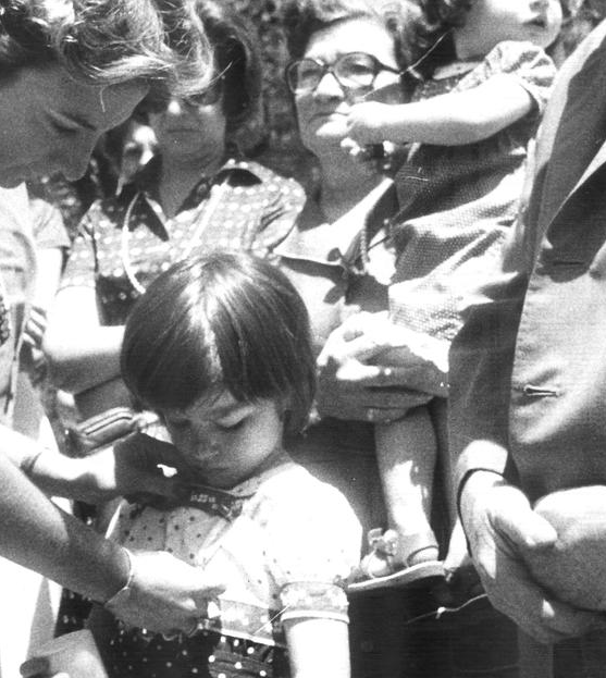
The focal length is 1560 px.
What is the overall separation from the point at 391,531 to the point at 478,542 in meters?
0.58

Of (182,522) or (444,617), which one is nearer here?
(182,522)

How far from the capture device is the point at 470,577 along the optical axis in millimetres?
2638

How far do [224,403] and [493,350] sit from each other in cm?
39

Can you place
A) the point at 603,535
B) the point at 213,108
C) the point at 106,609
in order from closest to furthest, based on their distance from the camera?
the point at 603,535
the point at 106,609
the point at 213,108

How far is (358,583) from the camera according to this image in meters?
2.57

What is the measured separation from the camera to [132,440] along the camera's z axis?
2381mm

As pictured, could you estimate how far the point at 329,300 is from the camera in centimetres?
284

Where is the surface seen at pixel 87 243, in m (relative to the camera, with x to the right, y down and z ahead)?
(-0.43, -0.19, 3.13)

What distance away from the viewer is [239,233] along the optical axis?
9.89ft

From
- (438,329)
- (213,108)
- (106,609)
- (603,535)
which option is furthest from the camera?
(213,108)

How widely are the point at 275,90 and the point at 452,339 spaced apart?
11.5 ft

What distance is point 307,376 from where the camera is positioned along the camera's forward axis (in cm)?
232

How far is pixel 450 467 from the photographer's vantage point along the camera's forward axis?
2.43m

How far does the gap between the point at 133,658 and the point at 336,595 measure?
12.8 inches

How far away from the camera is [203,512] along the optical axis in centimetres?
228

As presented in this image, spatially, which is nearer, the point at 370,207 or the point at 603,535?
the point at 603,535

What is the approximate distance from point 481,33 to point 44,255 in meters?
1.30

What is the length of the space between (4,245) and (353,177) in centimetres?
88

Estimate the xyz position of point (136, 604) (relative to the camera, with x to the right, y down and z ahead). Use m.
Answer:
(-0.21, 0.34, 1.99)

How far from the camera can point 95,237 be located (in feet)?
10.2

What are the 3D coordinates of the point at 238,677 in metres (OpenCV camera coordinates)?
(-0.09, 0.47, 2.19)
